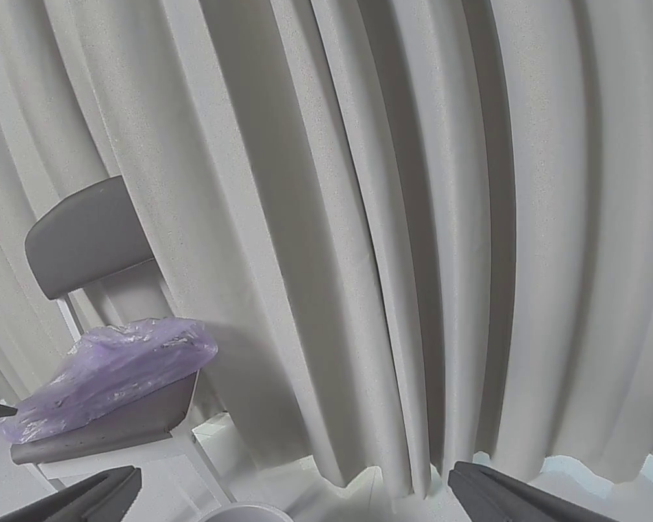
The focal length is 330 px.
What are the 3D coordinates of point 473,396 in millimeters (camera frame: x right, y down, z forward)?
(247, 216, 503)

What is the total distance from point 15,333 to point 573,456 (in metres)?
1.631

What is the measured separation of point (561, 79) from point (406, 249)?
0.285m

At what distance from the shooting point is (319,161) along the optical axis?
412 mm

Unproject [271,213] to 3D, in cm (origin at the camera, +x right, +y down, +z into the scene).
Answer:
(-7.6, -6.8, 46.6)

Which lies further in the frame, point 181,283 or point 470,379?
point 181,283

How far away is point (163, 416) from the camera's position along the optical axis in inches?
16.86

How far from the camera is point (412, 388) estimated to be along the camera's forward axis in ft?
1.643

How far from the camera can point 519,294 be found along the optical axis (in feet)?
1.548

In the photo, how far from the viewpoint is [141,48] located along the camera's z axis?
0.444 meters

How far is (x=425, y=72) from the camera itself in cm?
35.9

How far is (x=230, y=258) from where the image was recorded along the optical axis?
587 millimetres

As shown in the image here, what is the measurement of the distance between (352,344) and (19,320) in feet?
3.521

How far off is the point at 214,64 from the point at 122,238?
18.10 inches

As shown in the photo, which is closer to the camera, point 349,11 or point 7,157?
point 349,11

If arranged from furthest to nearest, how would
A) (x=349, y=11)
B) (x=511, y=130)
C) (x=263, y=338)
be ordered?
(x=263, y=338)
(x=511, y=130)
(x=349, y=11)

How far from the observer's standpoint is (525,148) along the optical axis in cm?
39.2

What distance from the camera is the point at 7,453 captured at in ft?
2.974

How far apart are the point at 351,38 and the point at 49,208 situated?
0.797 m

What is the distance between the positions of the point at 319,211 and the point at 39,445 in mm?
617

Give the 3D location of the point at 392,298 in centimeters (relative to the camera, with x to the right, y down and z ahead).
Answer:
(9.0, 4.9, 44.5)

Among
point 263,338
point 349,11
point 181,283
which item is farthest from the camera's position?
point 263,338

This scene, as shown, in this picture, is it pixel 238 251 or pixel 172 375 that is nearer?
pixel 172 375
